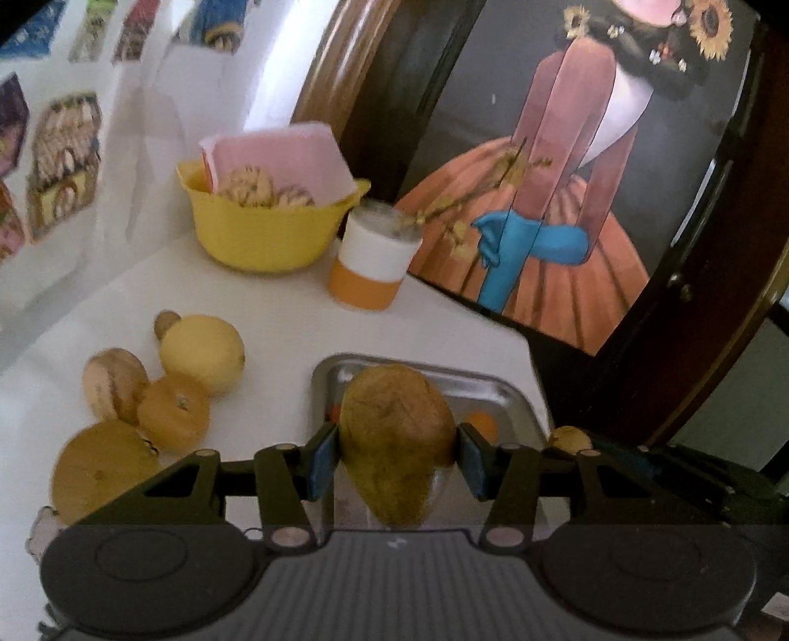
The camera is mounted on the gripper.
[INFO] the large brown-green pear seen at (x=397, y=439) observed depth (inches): 4.8
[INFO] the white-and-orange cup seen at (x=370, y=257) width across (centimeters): 7.7
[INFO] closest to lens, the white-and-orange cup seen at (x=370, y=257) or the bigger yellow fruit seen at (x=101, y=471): bigger yellow fruit
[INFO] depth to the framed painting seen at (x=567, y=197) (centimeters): 62.7
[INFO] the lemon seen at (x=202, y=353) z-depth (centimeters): 20.7
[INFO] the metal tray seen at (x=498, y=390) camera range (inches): 13.6
